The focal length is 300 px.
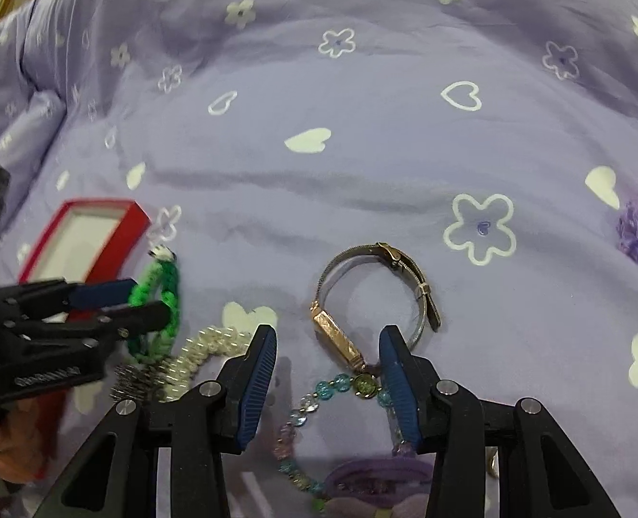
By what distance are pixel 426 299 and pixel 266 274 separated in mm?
91

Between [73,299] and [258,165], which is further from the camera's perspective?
[258,165]

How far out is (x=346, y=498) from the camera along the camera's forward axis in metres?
0.087

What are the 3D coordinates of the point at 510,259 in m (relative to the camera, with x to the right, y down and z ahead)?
(0.103, 0.001, 0.135)

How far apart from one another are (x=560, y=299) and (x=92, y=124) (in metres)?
0.690

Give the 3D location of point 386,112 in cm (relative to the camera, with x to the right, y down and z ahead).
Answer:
(5.4, -12.0, 21.5)

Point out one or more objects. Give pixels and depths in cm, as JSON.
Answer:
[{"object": "watch", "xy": [367, 307], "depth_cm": 14.6}]

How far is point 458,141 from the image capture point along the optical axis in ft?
0.616

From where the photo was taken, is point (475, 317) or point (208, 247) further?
point (208, 247)

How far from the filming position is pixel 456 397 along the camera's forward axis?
7.1cm

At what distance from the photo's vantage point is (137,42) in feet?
0.992

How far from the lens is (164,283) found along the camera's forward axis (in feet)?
0.612

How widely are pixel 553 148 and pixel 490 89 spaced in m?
0.080

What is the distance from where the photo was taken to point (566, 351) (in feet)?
0.339

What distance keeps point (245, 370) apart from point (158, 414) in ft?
0.103

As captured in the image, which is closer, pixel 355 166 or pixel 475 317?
pixel 475 317

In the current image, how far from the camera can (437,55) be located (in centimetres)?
22.4

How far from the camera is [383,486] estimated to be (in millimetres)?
88
